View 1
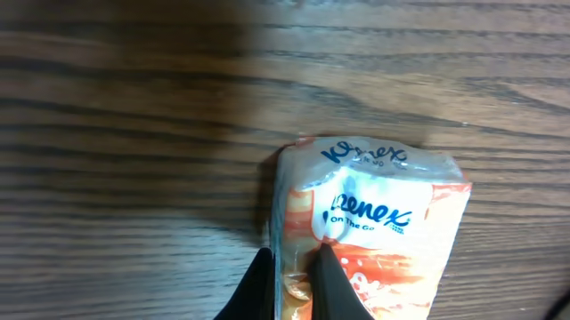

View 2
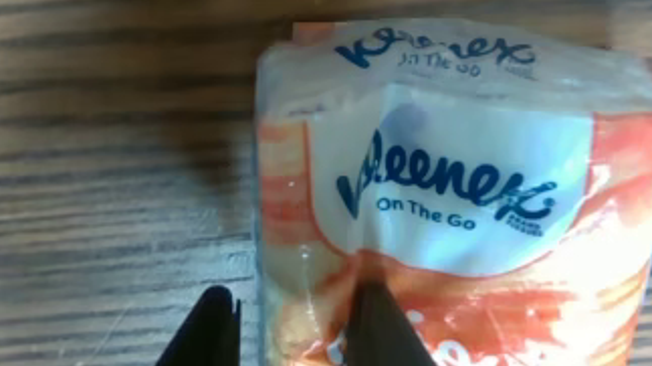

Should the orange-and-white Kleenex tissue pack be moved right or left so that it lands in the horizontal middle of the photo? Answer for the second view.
left
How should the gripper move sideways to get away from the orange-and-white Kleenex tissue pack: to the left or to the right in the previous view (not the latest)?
left
